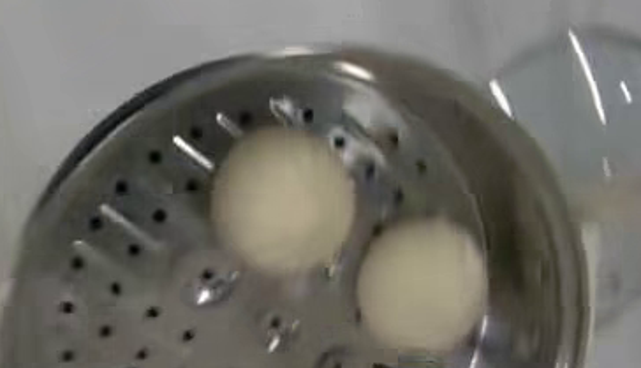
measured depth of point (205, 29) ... 44 centimetres
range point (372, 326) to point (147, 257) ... 14 centimetres
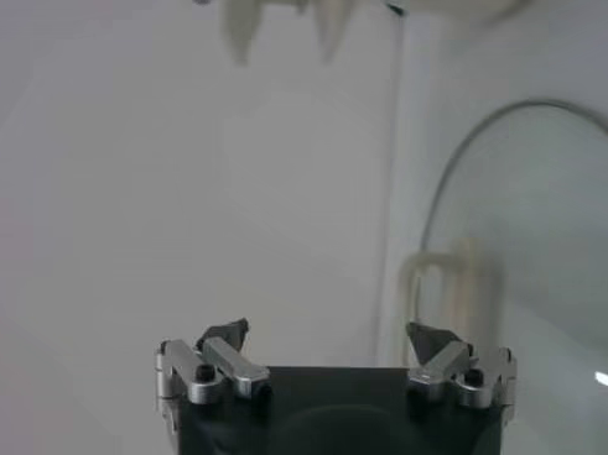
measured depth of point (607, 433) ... 18 centimetres
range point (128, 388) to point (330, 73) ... 51 centimetres
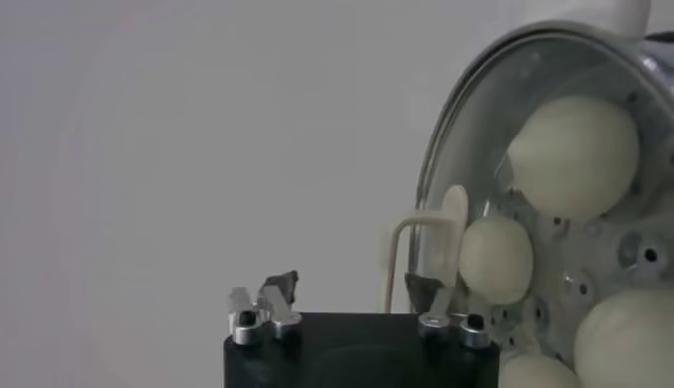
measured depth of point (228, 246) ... 52 centimetres
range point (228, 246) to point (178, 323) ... 15 centimetres
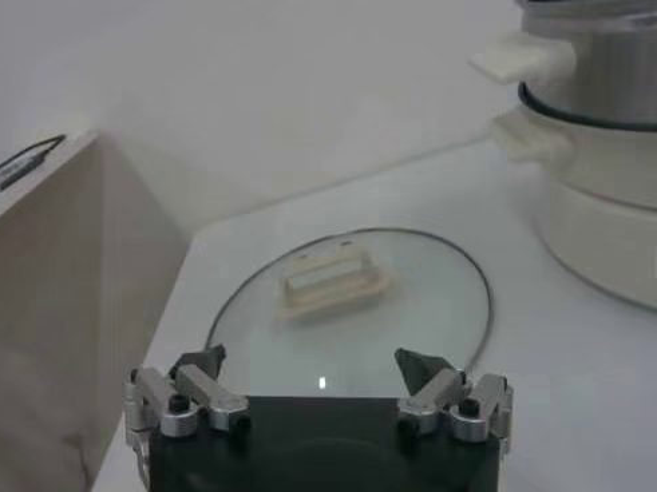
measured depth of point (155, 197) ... 69 centimetres
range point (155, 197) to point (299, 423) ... 62 centimetres
